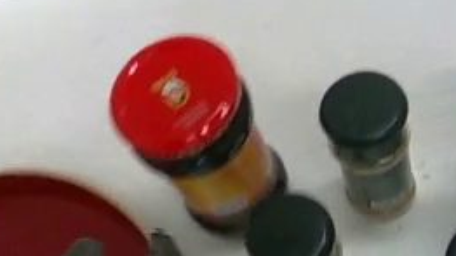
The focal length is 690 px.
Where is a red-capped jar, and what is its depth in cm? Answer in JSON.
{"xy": [181, 107], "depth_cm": 32.3}
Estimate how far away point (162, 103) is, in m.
0.328
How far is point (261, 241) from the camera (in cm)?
31.3
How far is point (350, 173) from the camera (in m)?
0.355
